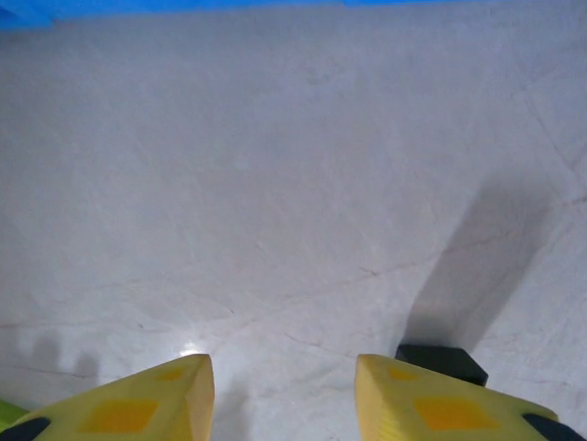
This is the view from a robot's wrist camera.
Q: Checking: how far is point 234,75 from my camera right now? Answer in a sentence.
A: Point 234,75 sits 138 mm from the camera.
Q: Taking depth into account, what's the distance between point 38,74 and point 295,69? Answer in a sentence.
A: The Euclidean distance from point 38,74 to point 295,69 measures 86 mm.
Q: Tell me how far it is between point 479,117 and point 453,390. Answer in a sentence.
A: The real-world distance between point 479,117 and point 453,390 is approximately 118 mm.
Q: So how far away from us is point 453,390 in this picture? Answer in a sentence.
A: The z-distance from the camera to point 453,390 is 71 mm.
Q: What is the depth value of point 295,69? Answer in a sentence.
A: The z-distance from the camera to point 295,69 is 141 mm.
